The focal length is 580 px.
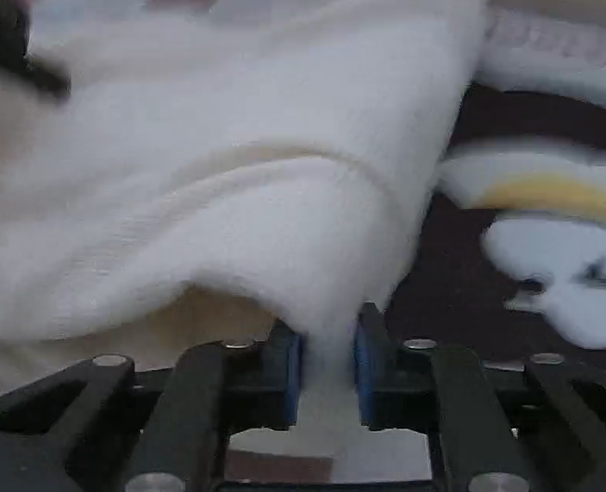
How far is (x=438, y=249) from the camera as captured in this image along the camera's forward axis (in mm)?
268

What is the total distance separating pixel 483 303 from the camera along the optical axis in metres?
0.244

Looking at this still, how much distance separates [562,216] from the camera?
0.914ft

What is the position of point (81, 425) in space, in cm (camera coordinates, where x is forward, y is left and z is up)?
(6.8, 2.8, -2.3)

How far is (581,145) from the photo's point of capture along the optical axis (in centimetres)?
31.8

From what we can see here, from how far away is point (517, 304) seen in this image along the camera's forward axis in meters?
0.243

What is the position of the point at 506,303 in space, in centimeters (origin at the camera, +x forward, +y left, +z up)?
(24.4, -8.9, -2.7)

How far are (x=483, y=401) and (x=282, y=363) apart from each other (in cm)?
3.7

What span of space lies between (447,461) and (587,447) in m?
0.018

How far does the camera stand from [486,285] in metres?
0.251

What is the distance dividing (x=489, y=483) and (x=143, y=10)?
49.5 cm

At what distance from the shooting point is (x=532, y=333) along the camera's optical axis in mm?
232

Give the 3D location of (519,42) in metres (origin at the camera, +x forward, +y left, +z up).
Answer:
(0.407, -0.168, 0.155)

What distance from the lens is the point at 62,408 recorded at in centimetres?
7.9

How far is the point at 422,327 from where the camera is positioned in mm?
238

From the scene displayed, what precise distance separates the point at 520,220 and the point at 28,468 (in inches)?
10.35
